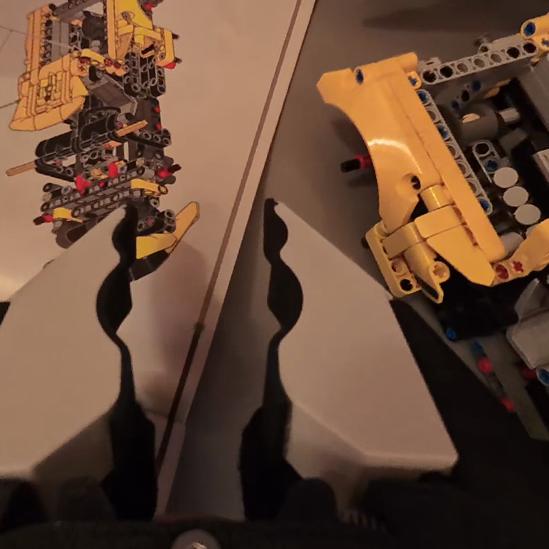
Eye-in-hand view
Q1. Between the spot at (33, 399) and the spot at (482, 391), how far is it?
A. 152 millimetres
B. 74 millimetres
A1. B. 74 millimetres

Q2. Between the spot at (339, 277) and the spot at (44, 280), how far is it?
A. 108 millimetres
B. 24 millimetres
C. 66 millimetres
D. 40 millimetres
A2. C. 66 millimetres

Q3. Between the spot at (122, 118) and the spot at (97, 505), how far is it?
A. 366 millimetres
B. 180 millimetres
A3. B. 180 millimetres

